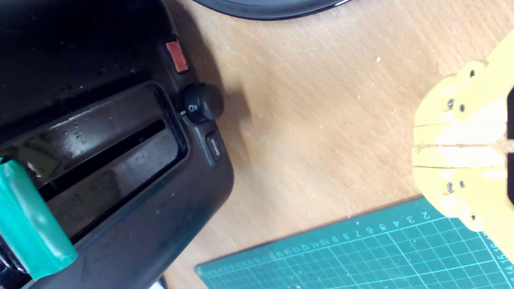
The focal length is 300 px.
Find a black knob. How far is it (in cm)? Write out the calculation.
Position in the image: (204, 102)
Opposite edges: (184, 107), (223, 97)
Size in the image = sqrt((223 - 184)**2 + (107 - 97)**2) = 40 px
Physical size ~ 3.7 cm
Depth = focal length * physical size / size in the image = 300 * 3.7 / 40 = 27.8 cm
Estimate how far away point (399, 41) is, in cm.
22.7
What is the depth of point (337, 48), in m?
0.250
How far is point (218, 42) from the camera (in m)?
0.302
